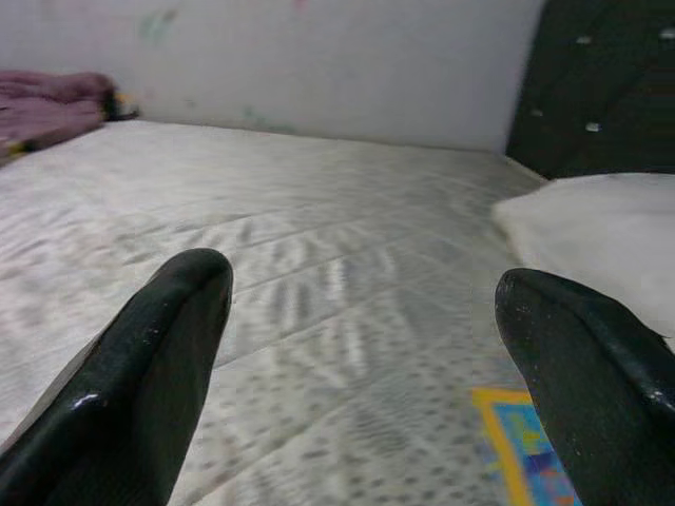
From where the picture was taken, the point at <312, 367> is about 40cm away.
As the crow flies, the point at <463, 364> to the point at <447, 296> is 13cm.
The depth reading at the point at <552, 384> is 8cm.
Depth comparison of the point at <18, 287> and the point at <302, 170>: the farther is the point at <302, 170>.
